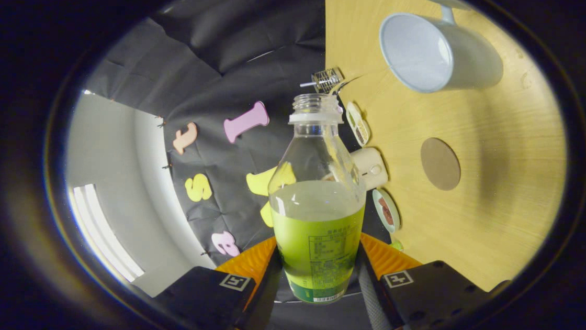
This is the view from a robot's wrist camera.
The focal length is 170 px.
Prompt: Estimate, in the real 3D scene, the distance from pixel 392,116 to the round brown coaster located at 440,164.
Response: 19.4 centimetres

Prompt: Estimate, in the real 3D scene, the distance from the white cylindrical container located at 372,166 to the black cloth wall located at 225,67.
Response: 103.0 centimetres

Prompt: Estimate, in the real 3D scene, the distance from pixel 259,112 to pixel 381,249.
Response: 85.7 centimetres

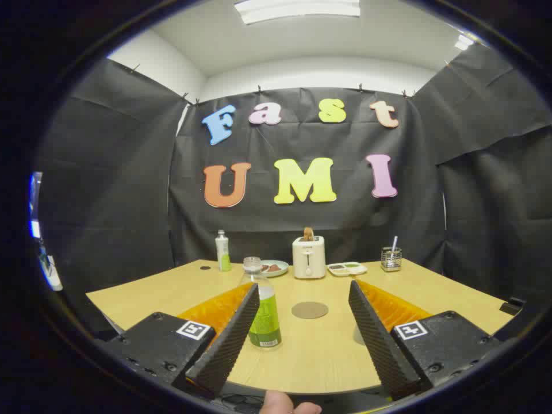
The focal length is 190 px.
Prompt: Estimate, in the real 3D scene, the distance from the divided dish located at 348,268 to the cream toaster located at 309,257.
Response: 19.4 centimetres

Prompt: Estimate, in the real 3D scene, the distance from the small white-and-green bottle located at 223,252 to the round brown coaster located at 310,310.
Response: 51.1 centimetres

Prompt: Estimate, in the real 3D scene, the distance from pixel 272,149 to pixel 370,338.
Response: 113.0 centimetres

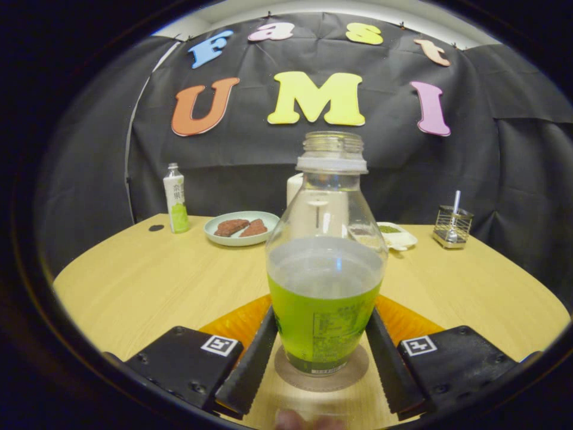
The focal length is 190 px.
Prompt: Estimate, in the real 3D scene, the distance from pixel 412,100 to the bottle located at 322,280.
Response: 78.8 centimetres

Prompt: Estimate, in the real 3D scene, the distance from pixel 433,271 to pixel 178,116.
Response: 102.8 centimetres

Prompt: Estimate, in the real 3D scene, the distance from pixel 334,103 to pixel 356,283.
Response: 67.6 centimetres

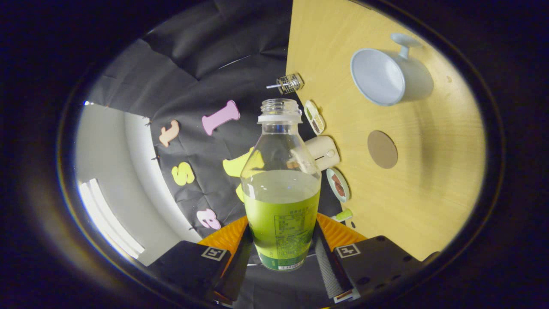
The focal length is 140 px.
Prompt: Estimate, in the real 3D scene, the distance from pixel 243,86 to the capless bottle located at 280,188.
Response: 86.9 centimetres

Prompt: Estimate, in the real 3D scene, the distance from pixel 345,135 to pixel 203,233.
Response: 148.9 centimetres

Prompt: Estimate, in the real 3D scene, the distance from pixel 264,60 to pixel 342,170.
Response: 90.7 centimetres

